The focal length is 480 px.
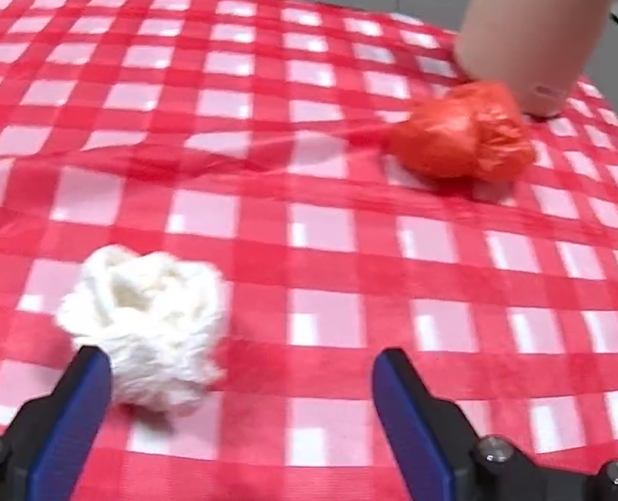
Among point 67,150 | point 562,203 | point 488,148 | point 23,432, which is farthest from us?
point 562,203

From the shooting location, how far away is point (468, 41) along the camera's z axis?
0.392m

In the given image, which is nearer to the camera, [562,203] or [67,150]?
[67,150]

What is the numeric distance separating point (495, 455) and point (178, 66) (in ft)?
1.083

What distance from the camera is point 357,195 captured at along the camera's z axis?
276 millimetres

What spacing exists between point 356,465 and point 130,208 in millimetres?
168

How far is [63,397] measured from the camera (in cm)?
8.7

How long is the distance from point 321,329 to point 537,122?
313 millimetres

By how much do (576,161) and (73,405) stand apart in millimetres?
420

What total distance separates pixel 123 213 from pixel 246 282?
0.246 ft

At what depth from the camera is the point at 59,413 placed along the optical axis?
0.269 ft

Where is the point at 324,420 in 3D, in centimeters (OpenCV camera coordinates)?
(0.8, 7.1, 19.0)

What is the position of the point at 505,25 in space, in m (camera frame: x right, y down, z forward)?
(0.176, -0.189, 0.348)

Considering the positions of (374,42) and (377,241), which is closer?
(377,241)

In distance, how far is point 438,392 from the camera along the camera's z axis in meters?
0.209

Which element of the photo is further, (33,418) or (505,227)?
(505,227)

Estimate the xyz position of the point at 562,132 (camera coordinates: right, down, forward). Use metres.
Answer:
(0.247, -0.108, 0.397)

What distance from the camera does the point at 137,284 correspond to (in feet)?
0.528

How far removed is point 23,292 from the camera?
190 mm

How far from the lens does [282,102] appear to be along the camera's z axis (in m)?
0.320

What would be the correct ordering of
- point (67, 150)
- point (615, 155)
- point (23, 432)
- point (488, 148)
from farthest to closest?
1. point (615, 155)
2. point (488, 148)
3. point (67, 150)
4. point (23, 432)

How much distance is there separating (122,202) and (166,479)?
5.70 inches

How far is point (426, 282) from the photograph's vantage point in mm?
248
